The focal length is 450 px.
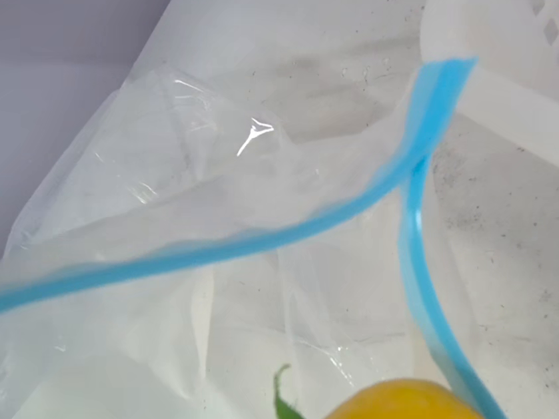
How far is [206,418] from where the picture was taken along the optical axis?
0.29 meters

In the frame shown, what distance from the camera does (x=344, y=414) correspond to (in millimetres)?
71

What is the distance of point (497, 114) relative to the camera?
0.12 meters

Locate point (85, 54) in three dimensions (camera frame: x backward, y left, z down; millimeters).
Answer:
(-567, 201, -153)

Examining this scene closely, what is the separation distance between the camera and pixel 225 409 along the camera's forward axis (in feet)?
0.92

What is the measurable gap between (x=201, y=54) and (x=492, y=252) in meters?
0.34

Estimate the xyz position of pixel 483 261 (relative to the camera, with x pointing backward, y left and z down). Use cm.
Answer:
(-20.6, -10.1, 2.4)

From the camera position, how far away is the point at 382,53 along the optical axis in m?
0.30

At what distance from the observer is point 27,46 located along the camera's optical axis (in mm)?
540

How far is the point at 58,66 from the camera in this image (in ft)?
1.84

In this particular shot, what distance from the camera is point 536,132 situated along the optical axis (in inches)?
4.25

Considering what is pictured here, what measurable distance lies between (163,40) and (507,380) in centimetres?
46.3

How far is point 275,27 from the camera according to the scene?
0.40 metres

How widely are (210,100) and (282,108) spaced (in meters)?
0.09

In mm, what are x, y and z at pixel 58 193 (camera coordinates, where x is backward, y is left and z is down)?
(-546, 226, -11)
